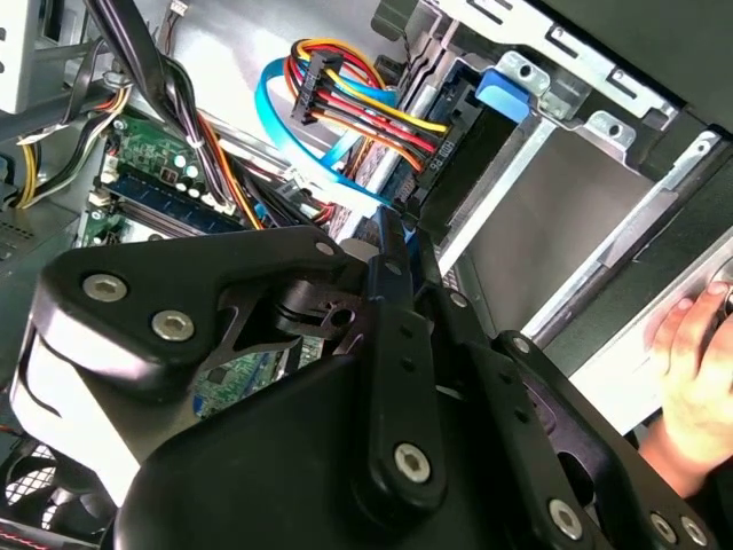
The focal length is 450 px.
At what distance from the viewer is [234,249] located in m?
0.10

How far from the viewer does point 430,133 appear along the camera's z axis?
14.7cm

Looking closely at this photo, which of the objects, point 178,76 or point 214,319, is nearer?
point 214,319

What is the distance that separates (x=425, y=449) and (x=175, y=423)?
0.128 ft

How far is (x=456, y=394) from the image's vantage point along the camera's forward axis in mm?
95

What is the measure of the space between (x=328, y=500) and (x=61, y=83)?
246 mm

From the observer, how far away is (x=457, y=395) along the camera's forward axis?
9.5 centimetres

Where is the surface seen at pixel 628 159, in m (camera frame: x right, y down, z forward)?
(0.086, -0.037, 0.148)

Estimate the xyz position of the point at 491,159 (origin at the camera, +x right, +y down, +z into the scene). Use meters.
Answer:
(0.044, -0.039, 0.158)

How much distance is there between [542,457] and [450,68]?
12.5 cm

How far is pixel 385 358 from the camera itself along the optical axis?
0.08 m

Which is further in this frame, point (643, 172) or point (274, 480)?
point (643, 172)

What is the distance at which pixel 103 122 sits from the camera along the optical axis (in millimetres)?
280

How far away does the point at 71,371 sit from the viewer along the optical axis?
68mm

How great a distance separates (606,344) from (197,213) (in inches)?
9.92

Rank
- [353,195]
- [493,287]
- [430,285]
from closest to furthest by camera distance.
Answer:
[430,285] → [353,195] → [493,287]

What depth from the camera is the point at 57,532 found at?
290 millimetres

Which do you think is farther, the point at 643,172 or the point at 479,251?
the point at 479,251

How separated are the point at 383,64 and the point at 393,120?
122mm

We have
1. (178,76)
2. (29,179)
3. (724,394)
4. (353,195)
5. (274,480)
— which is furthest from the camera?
(724,394)

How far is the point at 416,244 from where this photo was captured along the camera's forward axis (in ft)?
0.47

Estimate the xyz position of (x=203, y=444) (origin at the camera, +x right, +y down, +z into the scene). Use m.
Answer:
(-0.022, 0.023, 0.060)

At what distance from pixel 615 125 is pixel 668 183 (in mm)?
25
